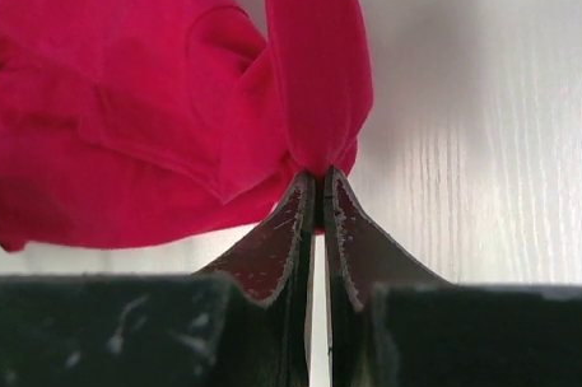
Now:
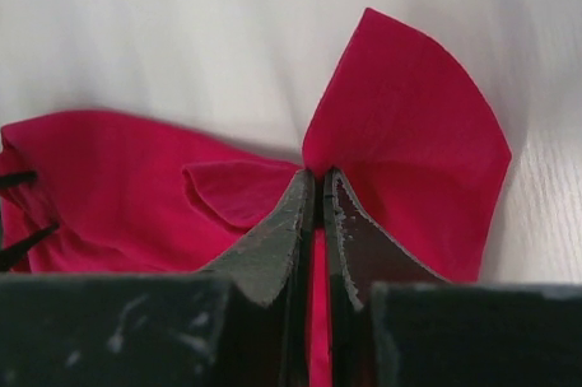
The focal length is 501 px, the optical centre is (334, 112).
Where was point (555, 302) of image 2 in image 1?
on the gripper
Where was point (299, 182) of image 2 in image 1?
on the gripper
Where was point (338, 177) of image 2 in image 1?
on the gripper
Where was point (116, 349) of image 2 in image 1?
on the gripper
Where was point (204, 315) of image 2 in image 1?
on the gripper
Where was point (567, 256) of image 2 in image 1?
out of view
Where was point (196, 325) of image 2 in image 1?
on the gripper
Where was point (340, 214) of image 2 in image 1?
on the gripper
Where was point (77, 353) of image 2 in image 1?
on the gripper
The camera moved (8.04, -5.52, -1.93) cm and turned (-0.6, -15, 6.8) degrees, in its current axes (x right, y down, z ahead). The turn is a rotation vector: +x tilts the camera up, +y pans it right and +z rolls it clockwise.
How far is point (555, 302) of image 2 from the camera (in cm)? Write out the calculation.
Same point in image 1: it moves with the camera, so can't triangulate
Depth: about 3.3 cm
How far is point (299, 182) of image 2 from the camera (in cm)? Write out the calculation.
Same point in image 1: it moves with the camera, so can't triangulate
Depth: about 12.9 cm
